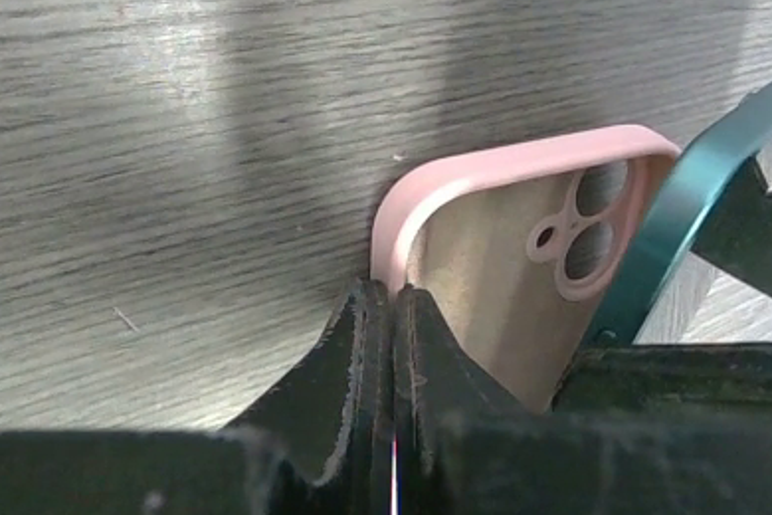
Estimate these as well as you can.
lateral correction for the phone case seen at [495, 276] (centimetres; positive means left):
-2.3
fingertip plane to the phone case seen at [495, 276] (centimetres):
1.6
